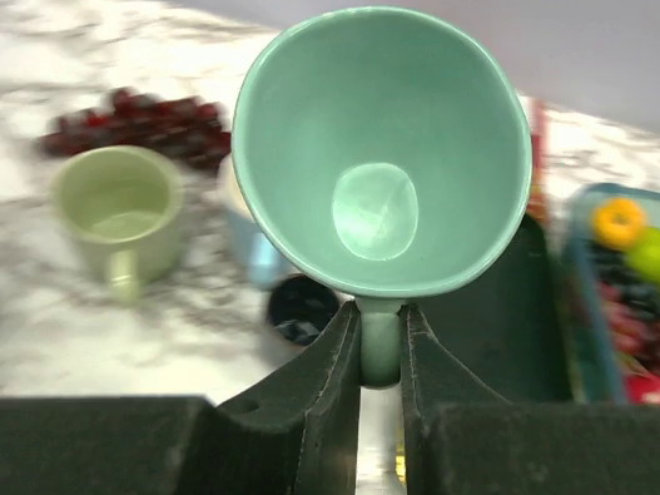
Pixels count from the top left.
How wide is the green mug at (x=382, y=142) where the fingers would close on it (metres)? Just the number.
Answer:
0.083
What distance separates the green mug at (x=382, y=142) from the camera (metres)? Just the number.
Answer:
0.184
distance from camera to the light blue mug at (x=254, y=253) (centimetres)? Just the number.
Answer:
40.3
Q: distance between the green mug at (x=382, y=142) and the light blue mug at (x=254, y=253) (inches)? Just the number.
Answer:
9.9
